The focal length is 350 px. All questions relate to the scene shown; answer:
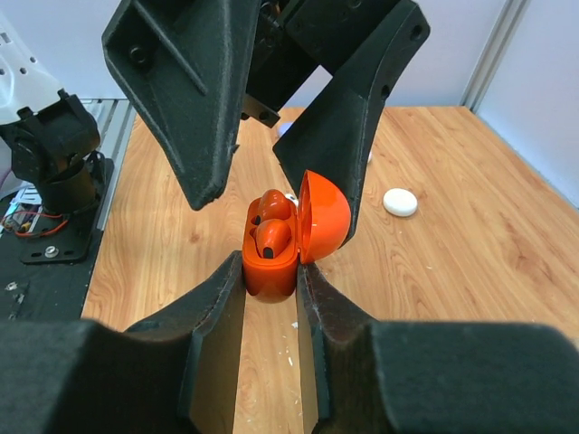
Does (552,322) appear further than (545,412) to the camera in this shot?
Yes

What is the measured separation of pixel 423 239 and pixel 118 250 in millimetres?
400

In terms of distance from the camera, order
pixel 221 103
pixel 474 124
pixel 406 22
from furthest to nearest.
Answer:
pixel 474 124
pixel 406 22
pixel 221 103

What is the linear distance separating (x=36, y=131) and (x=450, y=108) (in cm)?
77.1

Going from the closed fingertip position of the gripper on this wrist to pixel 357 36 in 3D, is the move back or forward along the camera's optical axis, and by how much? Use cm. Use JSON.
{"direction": "forward", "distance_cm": 2.1}

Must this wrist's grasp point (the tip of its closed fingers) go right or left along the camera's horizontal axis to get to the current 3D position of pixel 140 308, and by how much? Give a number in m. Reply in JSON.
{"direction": "left", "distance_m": 0.151}

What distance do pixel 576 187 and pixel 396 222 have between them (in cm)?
34.4

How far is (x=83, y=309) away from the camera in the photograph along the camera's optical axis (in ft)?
1.217

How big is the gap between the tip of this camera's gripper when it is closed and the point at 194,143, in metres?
0.061

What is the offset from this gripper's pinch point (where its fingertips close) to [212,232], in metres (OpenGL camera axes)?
(-0.092, -0.004, -0.315)

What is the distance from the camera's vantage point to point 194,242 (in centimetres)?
45.0

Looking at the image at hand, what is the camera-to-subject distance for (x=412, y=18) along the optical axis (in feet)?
0.526

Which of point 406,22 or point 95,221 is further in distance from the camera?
point 95,221

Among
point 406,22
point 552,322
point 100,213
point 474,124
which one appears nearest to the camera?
point 406,22

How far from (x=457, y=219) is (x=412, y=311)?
19.2cm

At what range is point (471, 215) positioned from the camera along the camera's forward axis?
0.530m

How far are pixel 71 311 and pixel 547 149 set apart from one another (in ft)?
2.571

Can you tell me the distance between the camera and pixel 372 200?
0.536 meters

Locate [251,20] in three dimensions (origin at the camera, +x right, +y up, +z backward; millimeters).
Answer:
(-11, 61, -110)

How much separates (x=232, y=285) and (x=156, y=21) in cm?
9.5

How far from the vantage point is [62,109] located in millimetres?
378

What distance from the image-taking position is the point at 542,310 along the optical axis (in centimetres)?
41.6

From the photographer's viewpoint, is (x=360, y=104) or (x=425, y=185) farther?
(x=425, y=185)

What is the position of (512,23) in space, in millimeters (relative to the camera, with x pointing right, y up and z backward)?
(444, 377, -685)

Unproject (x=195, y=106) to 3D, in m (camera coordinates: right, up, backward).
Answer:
(-0.029, 0.035, -0.113)

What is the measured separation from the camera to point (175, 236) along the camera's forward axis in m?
0.455

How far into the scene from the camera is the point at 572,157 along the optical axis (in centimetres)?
59.1
